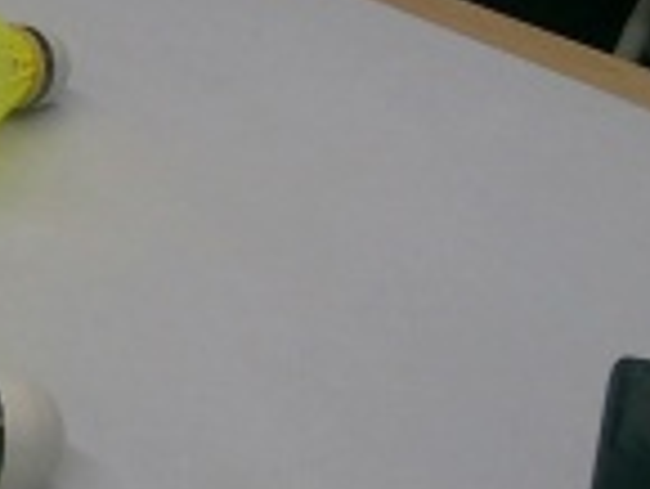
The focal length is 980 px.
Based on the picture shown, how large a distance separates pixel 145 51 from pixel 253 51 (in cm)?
4.5

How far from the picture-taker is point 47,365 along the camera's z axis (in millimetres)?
228

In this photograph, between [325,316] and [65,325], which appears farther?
[325,316]

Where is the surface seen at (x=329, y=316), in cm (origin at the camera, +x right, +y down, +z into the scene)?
(0.0, 2.0, 27.3)

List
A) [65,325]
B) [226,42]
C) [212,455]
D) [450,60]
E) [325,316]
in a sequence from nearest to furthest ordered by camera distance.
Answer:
1. [212,455]
2. [65,325]
3. [325,316]
4. [226,42]
5. [450,60]

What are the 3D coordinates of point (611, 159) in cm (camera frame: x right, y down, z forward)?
(10.2, -3.0, 39.4)

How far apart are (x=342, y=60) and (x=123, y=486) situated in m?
0.25

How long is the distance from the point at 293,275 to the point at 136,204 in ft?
0.17

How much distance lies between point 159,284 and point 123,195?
44mm

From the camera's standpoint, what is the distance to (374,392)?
253mm

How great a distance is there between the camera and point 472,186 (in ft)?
1.16

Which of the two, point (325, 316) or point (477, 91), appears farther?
point (477, 91)

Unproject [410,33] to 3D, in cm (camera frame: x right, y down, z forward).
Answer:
(3.4, -9.0, 45.3)

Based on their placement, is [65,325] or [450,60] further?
[450,60]

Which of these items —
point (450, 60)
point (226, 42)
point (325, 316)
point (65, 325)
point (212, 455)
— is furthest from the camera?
point (450, 60)

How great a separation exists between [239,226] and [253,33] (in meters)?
0.14

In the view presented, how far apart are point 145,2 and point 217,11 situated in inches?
1.21

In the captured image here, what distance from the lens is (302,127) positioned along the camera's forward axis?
0.36 metres

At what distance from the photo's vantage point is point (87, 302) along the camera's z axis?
0.25 meters

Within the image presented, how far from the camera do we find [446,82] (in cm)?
41.7

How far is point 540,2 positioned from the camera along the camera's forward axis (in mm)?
1843

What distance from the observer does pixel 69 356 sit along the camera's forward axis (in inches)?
9.17

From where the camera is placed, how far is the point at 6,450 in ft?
0.58
